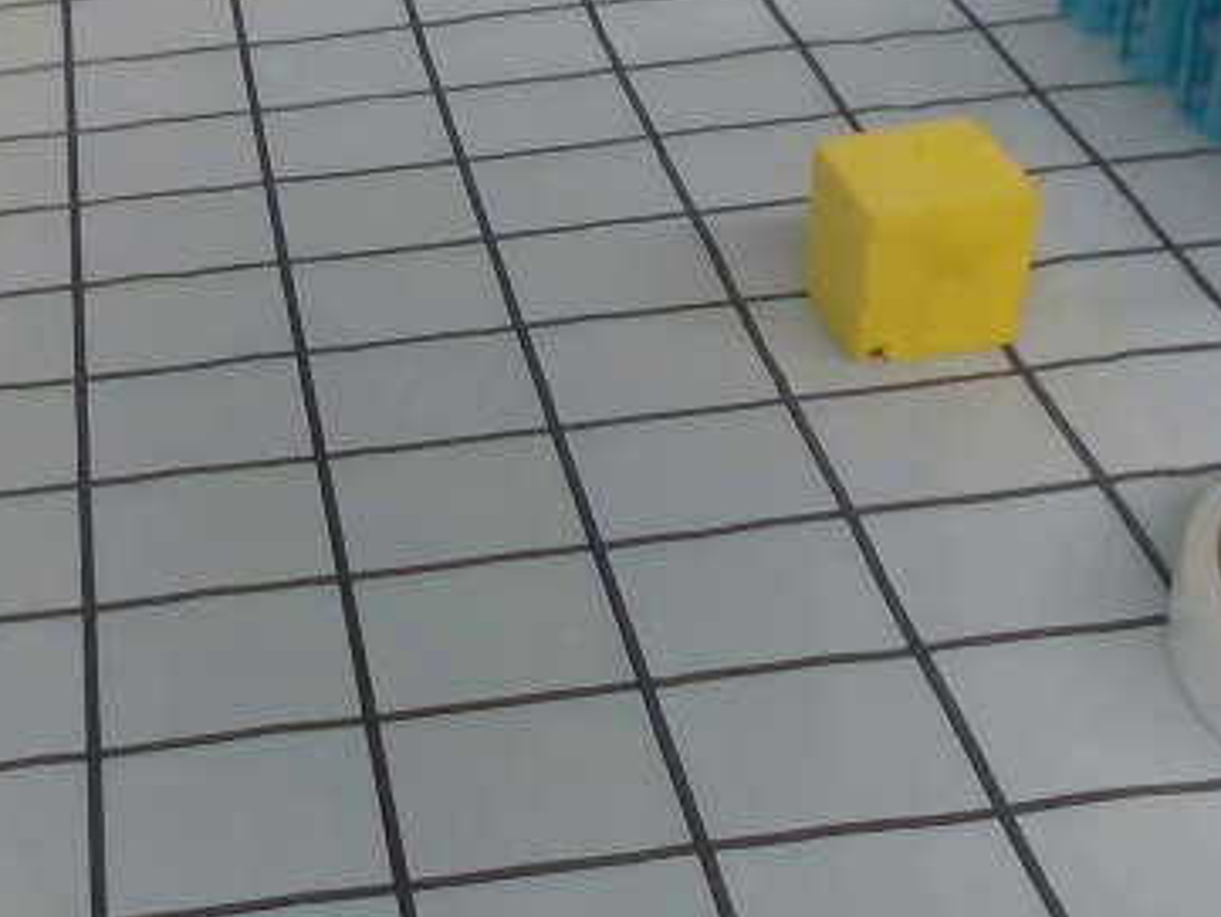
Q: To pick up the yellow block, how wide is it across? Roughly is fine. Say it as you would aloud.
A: two inches
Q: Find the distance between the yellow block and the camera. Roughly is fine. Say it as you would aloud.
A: seventeen inches
